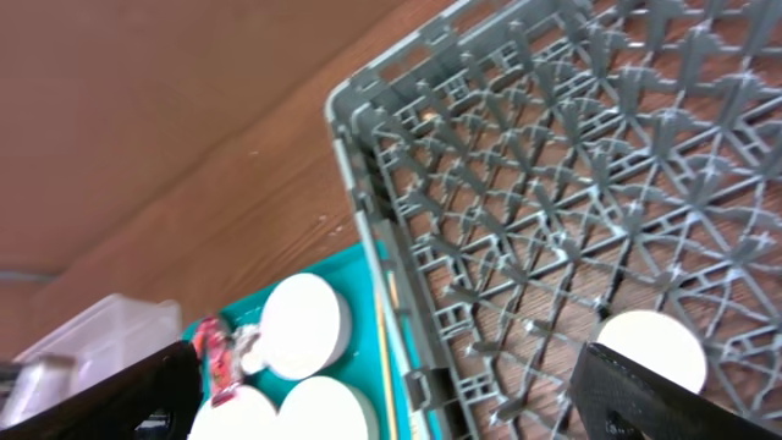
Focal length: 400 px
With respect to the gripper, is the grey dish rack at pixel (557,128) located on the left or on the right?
Right.

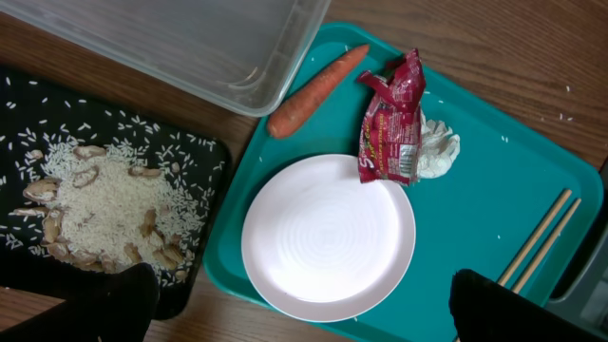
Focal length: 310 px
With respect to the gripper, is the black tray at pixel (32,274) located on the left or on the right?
Left.

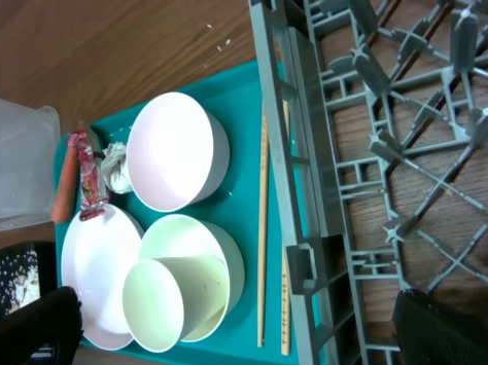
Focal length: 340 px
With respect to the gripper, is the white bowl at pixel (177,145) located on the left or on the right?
Left.

